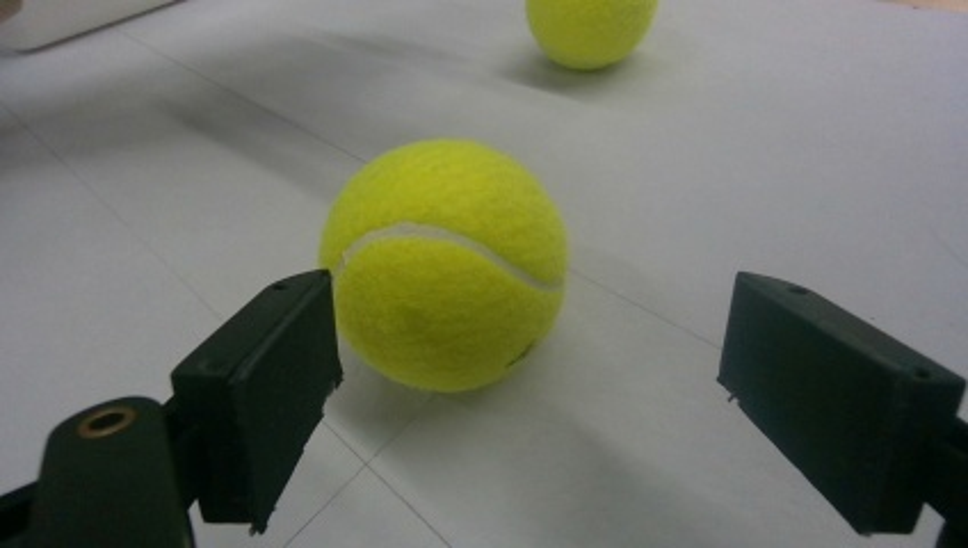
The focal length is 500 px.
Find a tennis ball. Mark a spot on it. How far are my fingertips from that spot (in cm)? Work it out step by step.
Where the fingertips would meet: pixel (522, 302), depth ≈ 11.2 cm
Tennis ball: pixel (446, 247), depth ≈ 11.1 cm
Ahead = object depth - fingertip depth = 11.1 - 11.2 = -0.1 cm
Right of the fingertips ≈ -1.7 cm
Down from the fingertips ≈ -1.2 cm
Distance = sqrt(ahead^2 + right^2 + down^2) = sqrt((-0.1)^2 + (-1.7)^2 + (-1.2)^2) = 2.1 cm
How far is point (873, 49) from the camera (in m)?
0.27
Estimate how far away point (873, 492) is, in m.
0.07
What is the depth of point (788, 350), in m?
0.08
